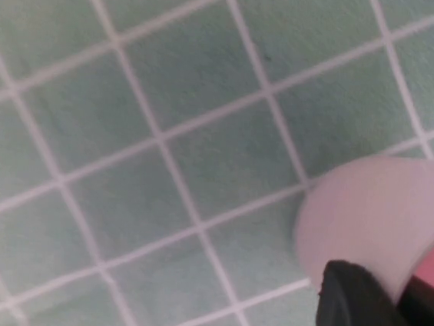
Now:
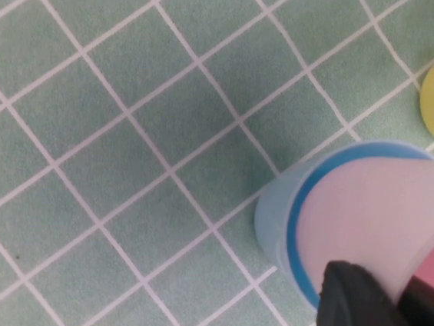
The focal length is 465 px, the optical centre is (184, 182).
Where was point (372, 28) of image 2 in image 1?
out of view
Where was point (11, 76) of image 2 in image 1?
out of view
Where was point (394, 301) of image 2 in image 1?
on the gripper
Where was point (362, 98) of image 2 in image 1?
out of view
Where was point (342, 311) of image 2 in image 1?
on the gripper
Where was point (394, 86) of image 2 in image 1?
out of view
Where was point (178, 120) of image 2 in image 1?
out of view
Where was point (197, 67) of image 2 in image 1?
out of view
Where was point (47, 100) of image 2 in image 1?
out of view
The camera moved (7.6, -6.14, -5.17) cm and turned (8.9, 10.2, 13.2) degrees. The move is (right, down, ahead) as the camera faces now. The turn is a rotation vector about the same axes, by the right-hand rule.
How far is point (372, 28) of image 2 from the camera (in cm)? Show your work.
Same point in image 1: out of view, so can't triangulate
Depth ≈ 27.9 cm
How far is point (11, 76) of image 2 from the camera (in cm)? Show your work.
Same point in image 1: out of view, so can't triangulate
Depth ≈ 26.9 cm
